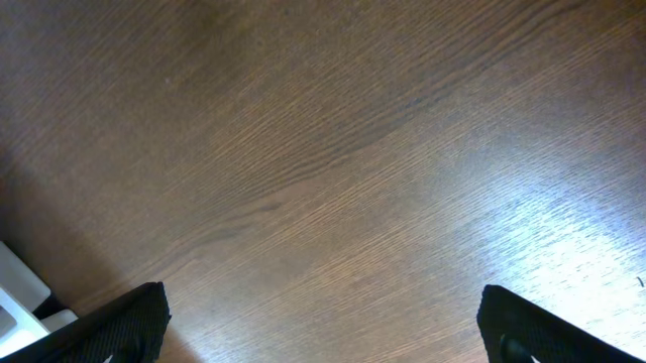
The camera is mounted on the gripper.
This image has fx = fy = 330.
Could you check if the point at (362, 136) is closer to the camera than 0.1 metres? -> No.
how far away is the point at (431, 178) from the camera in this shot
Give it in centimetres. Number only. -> 26.8
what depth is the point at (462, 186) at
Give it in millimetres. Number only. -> 266
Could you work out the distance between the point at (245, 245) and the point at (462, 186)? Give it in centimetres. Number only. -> 20.0
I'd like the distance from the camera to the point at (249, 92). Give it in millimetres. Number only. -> 270
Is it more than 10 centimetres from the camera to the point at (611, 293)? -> Yes.
